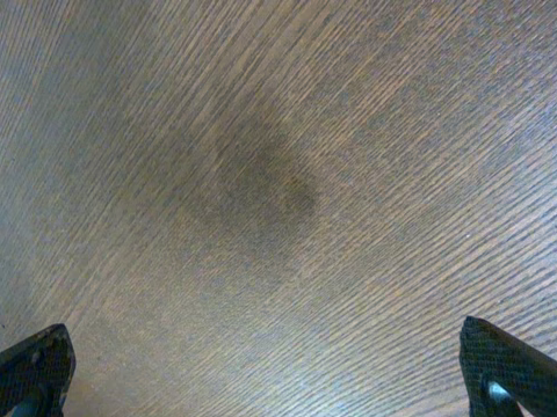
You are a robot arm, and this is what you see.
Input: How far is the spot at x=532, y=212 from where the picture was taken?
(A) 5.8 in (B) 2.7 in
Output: A
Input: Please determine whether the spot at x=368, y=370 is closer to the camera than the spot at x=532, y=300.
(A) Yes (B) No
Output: B
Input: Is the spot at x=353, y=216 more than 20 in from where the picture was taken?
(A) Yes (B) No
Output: B
